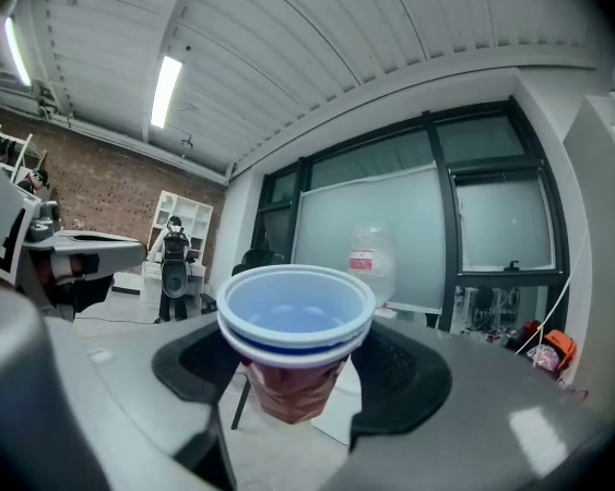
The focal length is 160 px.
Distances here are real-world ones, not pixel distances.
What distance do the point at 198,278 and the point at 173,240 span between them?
1104 millimetres

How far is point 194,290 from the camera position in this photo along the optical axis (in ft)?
8.130

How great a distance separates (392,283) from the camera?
2.699 feet

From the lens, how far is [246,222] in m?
2.507

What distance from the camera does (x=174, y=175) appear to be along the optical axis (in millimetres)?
2374

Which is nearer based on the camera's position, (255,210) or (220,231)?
(255,210)

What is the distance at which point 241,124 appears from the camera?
6.080 feet

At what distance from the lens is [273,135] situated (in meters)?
2.087

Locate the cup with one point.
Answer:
(296, 334)

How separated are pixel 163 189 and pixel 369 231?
3380 mm

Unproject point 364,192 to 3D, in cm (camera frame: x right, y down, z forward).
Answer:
(57.2, -52.3, 155.7)

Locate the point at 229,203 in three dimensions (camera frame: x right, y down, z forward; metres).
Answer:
(-1.503, -0.806, 2.931)

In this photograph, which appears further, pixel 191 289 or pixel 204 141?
pixel 191 289

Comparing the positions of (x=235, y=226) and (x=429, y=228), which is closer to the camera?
(x=429, y=228)

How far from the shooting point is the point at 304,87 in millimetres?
1305

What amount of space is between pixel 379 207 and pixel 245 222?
1.972m

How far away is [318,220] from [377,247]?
45.08 inches

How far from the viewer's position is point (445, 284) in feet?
3.181
